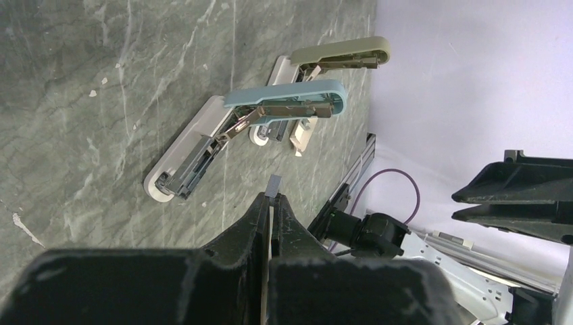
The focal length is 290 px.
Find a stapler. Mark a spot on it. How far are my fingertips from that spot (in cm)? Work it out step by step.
Where the fingertips would meet: at (273, 198), depth ≈ 14.9 cm
Stapler: at (257, 106), depth ≈ 24.8 cm
Forward = object depth - fingertip depth = 24.8 - 14.9 = 9.9 cm
Right of the fingertips ≈ -1.8 cm
Down from the fingertips ≈ -6.6 cm
Distance = √(forward² + right² + down²) = √(9.9² + (-1.8)² + (-6.6)²) = 12.0 cm
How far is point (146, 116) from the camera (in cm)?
21.5
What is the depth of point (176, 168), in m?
0.230
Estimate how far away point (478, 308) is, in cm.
47.6
